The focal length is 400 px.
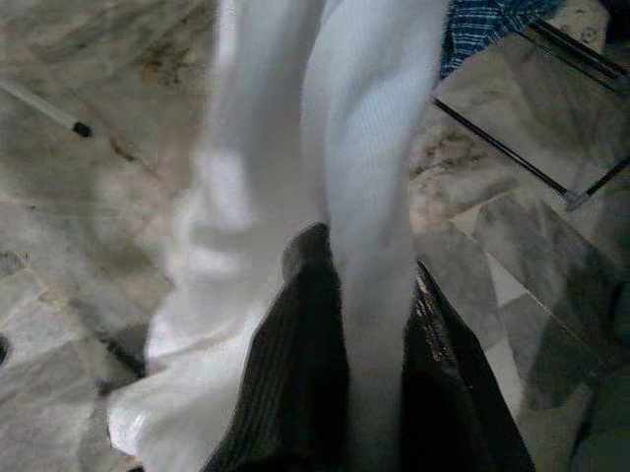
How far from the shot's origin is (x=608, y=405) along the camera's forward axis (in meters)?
0.778

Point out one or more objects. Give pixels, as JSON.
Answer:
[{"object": "white cloth", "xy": [369, 296]}]

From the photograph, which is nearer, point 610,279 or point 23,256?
point 23,256

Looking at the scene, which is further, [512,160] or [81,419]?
[512,160]

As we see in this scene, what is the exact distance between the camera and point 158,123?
0.906m

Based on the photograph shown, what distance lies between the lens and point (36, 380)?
25.58 inches

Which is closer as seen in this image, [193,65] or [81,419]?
[81,419]

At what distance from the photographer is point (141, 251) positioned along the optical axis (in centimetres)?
77.9

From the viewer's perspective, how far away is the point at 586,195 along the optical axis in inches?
40.18

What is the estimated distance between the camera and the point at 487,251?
0.948 meters

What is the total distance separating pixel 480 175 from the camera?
3.467ft

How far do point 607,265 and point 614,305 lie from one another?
11.2cm

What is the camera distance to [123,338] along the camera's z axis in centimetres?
70.3

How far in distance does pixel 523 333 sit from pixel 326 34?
95.8cm

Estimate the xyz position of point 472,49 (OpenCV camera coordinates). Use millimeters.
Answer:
(254, -298, 636)

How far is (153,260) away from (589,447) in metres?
0.902

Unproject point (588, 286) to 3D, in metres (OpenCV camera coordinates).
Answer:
(0.660, 0.126, 0.955)

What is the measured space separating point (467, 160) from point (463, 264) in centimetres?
31.5
